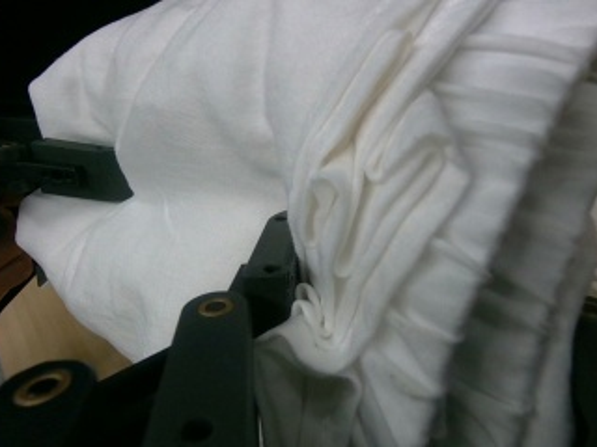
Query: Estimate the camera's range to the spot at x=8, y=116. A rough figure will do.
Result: Around 22 centimeters
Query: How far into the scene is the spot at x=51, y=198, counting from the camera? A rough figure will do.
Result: Around 20 centimeters
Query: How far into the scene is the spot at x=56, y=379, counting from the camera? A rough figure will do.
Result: Around 6 centimeters
